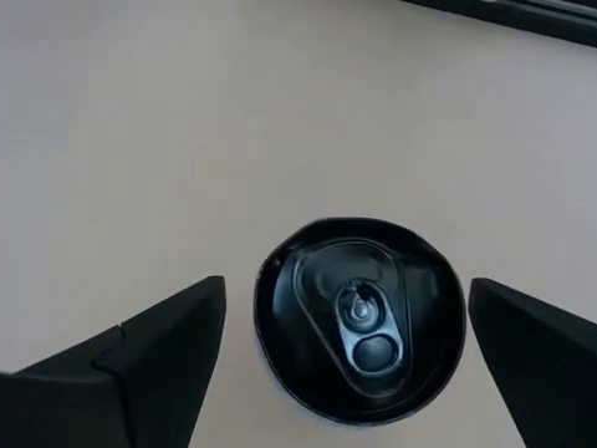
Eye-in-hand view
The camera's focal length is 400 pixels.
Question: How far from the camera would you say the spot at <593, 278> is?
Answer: About 26.8 cm

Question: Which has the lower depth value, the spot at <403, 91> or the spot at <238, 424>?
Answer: The spot at <238, 424>

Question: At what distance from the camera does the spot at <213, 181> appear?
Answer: About 29.0 cm

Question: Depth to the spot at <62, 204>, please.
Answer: About 28.0 cm

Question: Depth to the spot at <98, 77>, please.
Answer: About 32.5 cm

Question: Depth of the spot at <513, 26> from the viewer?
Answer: About 36.2 cm

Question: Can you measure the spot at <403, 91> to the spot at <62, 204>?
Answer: About 27.1 cm

